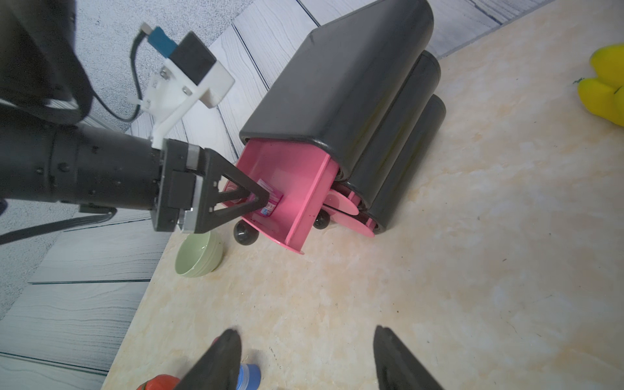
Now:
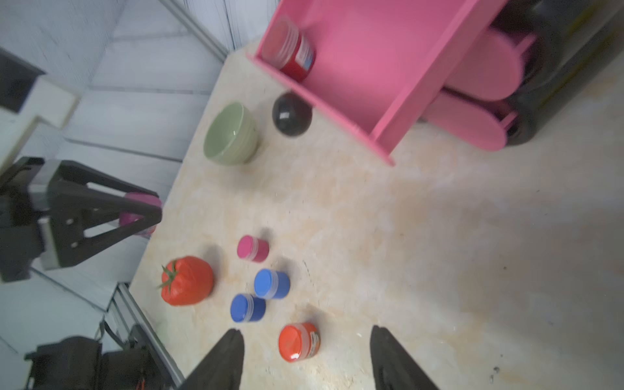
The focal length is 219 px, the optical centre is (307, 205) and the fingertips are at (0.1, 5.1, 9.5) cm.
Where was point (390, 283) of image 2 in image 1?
[335, 346]
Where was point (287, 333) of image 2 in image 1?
out of view
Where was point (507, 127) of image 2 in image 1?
[371, 226]
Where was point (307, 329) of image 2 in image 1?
out of view
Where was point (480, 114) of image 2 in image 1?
[355, 221]
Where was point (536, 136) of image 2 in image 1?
[389, 227]
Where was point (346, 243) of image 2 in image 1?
[300, 322]
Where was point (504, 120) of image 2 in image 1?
[367, 223]
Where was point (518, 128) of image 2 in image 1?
[378, 225]
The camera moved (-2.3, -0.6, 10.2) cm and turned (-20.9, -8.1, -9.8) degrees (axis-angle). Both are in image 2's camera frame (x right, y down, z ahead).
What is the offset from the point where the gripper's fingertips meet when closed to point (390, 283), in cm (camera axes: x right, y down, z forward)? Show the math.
In image 1: (335, 346)
Lens distortion: small
Without the rotation = (335, 346) rotated by (20.9, 8.1, 9.8) degrees = (346, 258)
Parallax in x = 346 - 390 = -44 px
Pixels from centre = 346 - 307 = 39 px
Depth = (focal length × move right - pixels from centre × move ahead) / parallax = (219 × (-2.3) - 39 × 10.2) / (-44) = (-503.7 - 397.8) / (-44) = -901.5 / (-44) = 20.5 cm
Right of the camera ≈ 7.7 cm
Down from the camera ≈ 6.8 cm
From the fingertips = (right, down, depth) - fingertips = (7.7, 6.8, 20.5) - (0.1, 5.1, 9.5) = (7.6, 1.7, 11.0) cm
Between the fingers? no
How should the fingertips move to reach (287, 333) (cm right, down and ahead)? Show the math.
In image 1: out of view, so can't triangulate
Estimated depth ≈ 22.2 cm
Right of the camera ≈ -2.1 cm
Down from the camera ≈ 12.1 cm
From the fingertips = (right, down, depth) - fingertips = (-2.1, 12.1, 22.2) - (0.1, 5.1, 9.5) = (-2.2, 7.0, 12.7) cm
Between the fingers? no
